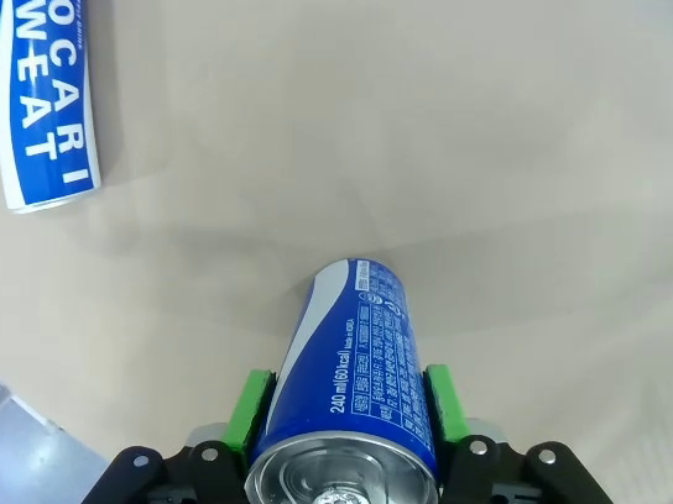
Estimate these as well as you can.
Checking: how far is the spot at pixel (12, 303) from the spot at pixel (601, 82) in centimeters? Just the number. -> 37.7
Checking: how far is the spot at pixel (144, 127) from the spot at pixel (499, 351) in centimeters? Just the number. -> 22.2
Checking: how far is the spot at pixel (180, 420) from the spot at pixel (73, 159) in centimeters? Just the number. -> 17.4
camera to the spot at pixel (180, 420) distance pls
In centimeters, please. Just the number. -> 26.2
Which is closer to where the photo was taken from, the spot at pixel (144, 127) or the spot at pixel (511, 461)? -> spot at pixel (511, 461)
